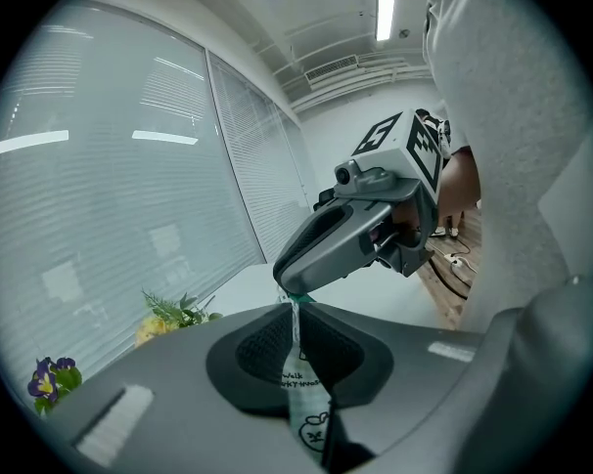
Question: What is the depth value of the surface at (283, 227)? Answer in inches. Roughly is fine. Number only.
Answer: 41

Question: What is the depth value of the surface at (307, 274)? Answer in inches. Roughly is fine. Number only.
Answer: 4

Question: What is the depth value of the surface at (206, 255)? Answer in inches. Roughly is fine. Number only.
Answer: 20

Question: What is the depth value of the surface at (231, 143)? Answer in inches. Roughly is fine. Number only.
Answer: 28

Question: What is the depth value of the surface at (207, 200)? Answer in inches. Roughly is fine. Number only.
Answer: 22

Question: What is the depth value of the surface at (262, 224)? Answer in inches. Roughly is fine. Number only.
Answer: 33

